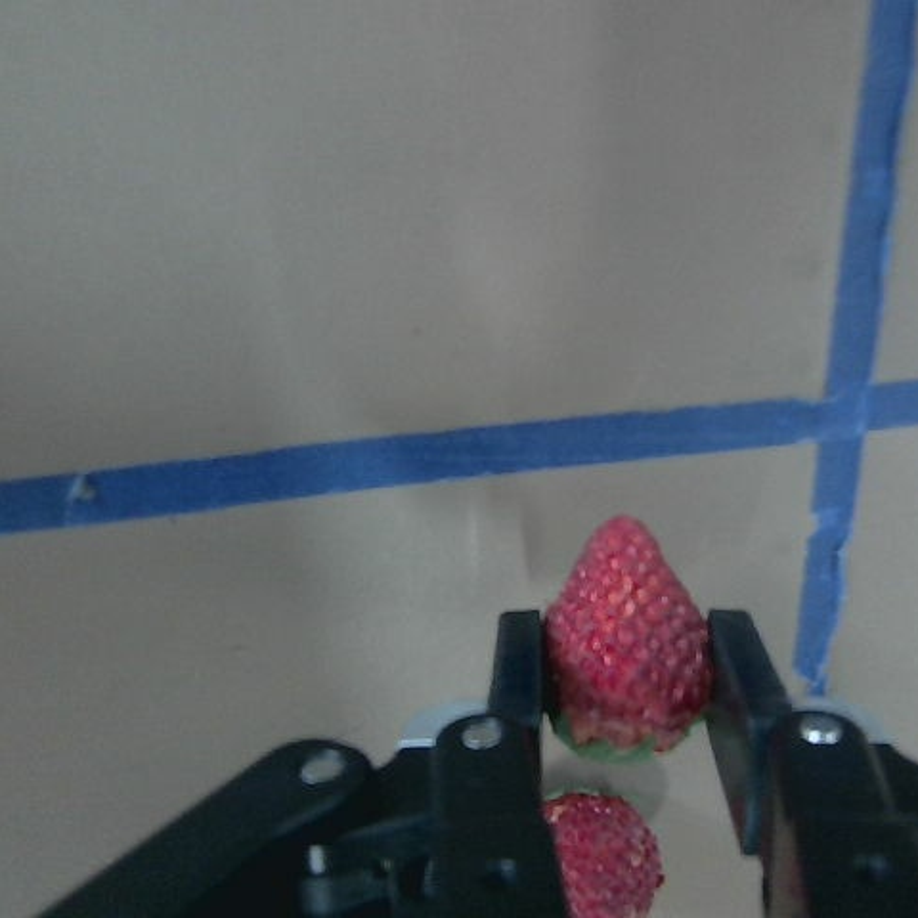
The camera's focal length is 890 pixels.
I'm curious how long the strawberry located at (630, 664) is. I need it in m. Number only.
0.040
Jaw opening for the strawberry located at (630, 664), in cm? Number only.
2.6
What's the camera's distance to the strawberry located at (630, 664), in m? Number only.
0.141
